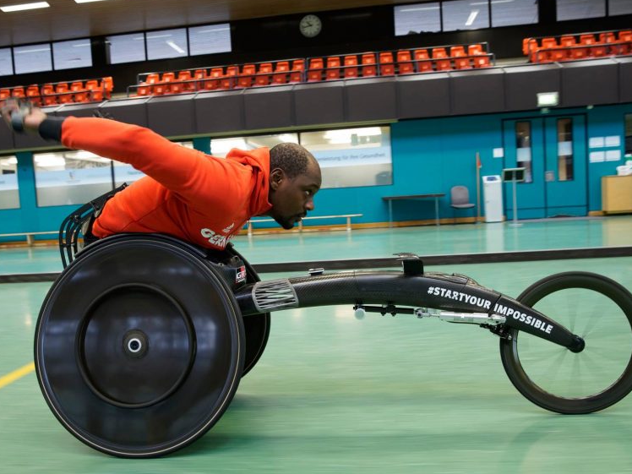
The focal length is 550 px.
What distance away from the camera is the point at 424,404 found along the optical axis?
2.52 meters

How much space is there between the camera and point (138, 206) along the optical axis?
6.96 ft

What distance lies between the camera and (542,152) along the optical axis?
1594 centimetres

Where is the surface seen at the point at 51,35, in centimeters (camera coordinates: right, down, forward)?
(-924, -703, 1886)

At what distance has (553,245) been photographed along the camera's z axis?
323 inches

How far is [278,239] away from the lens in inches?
525

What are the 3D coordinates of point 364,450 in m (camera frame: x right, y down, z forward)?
(0.18, 0.80, 2.07)

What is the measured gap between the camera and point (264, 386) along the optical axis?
2870 mm

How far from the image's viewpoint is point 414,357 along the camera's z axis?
3292 mm

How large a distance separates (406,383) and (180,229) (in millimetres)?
1448

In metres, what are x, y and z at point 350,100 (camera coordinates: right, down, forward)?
(0.94, -3.81, 15.34)

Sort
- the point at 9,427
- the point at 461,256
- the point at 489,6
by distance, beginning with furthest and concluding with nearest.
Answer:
1. the point at 489,6
2. the point at 461,256
3. the point at 9,427

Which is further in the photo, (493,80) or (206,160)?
(493,80)

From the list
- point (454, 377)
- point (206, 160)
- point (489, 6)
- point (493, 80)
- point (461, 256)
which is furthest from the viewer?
point (489, 6)

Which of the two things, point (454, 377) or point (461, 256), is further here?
point (461, 256)

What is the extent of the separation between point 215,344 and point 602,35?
60.4 ft

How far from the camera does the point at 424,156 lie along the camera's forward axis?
16133 millimetres

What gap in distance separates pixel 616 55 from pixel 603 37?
1760mm

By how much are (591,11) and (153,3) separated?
1387 centimetres

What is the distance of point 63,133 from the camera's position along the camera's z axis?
1.79 meters

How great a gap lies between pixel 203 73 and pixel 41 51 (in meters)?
7.03

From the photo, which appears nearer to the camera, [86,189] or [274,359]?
[274,359]

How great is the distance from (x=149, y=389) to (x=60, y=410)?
1.14 ft
